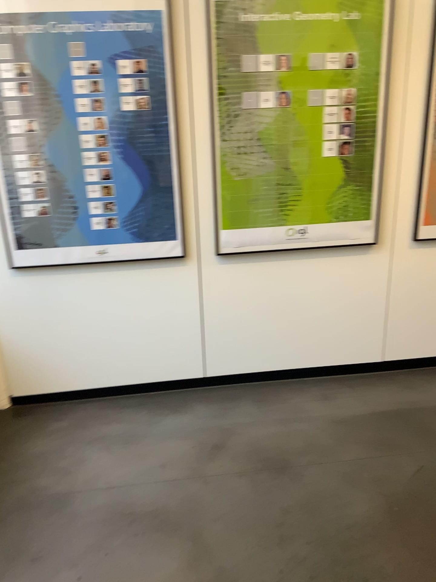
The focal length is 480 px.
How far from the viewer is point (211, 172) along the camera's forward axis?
256cm

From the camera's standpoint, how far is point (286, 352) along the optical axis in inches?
117

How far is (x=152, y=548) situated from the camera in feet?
6.07

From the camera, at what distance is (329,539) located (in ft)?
6.11

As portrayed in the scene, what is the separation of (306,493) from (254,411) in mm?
670

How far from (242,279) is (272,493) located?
116cm

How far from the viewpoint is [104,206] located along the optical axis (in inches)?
99.8

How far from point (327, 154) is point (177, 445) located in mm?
1700

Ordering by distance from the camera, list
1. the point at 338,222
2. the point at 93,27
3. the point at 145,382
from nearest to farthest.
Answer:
the point at 93,27 → the point at 338,222 → the point at 145,382

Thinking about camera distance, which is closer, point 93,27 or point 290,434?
point 93,27

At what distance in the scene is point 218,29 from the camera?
234cm

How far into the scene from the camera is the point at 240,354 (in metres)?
2.94

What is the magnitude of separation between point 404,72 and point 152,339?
198 cm

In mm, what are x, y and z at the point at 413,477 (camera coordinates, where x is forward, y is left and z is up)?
(2170, -879, -863)

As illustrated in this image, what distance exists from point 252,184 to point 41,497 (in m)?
1.82

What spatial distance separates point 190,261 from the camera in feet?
8.90

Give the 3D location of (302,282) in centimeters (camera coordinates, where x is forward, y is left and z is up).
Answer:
(282, -50, 2)

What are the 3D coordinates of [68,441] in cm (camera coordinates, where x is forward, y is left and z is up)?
(251, 77, -81)

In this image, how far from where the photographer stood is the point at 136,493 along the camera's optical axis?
2.13 meters

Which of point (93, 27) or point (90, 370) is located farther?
point (90, 370)

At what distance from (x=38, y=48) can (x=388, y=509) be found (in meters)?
2.57

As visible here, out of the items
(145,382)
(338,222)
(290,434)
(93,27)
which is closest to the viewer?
(93,27)

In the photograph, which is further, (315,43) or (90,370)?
(90,370)
